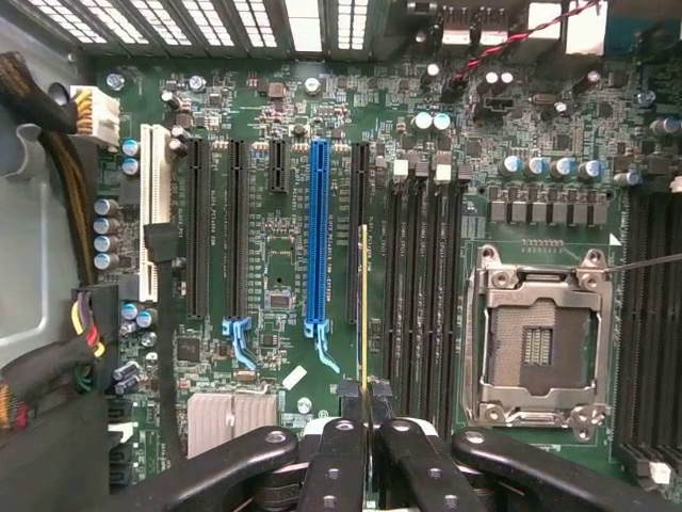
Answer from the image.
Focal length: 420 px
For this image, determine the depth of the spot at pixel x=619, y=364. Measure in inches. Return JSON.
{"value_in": 8.6}
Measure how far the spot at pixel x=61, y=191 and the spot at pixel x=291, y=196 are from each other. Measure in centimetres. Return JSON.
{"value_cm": 11.0}
